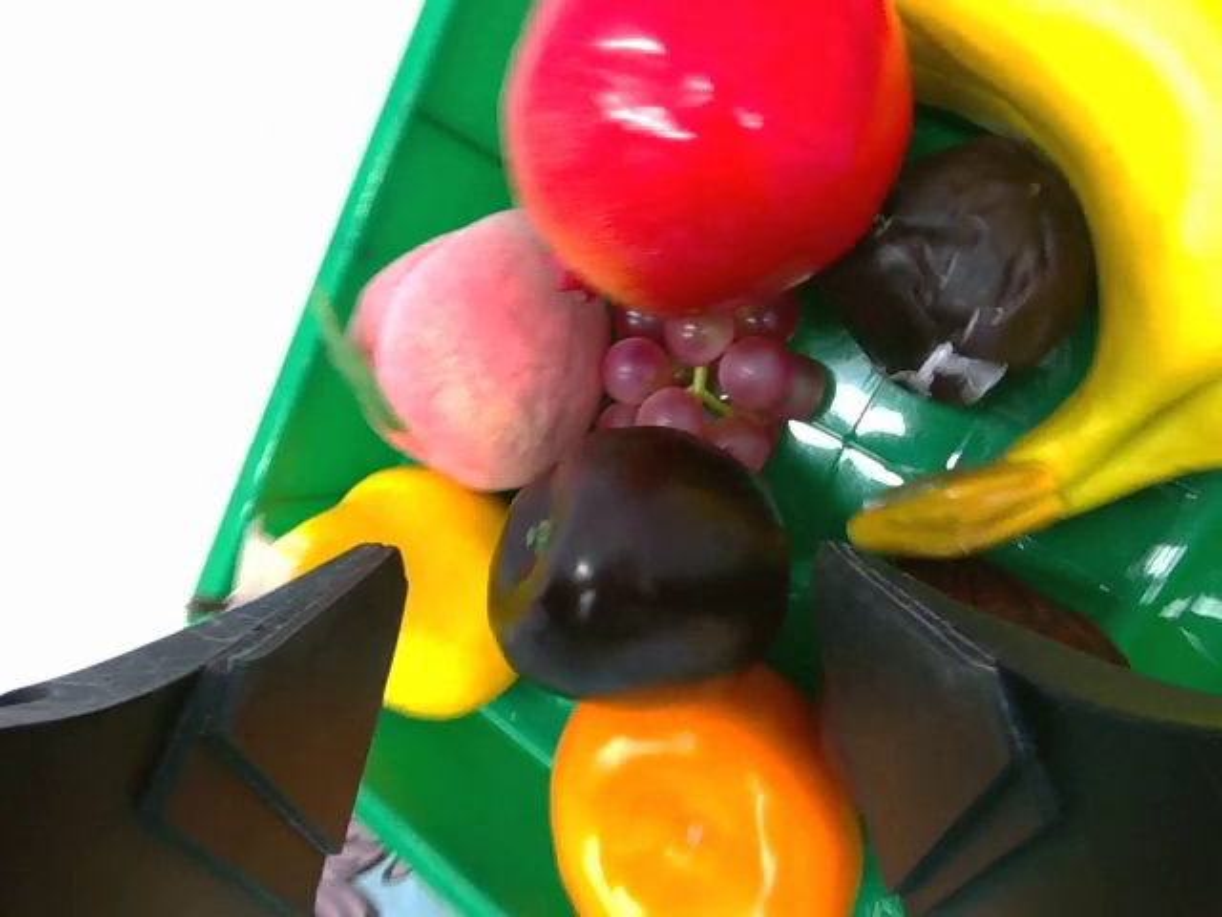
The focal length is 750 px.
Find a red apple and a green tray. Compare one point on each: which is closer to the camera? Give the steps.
Red apple: pixel (701, 151), depth ≈ 12.7 cm
Green tray: pixel (455, 791), depth ≈ 22.5 cm
Comparison: 12.7 < 22.5
Closer to the camera: red apple
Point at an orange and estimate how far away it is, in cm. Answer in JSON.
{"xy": [701, 803], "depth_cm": 17.6}
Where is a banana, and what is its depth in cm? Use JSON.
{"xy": [1110, 85], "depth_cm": 12.8}
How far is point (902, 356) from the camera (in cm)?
17.1
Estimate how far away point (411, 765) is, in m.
0.229
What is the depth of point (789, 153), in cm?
12.8
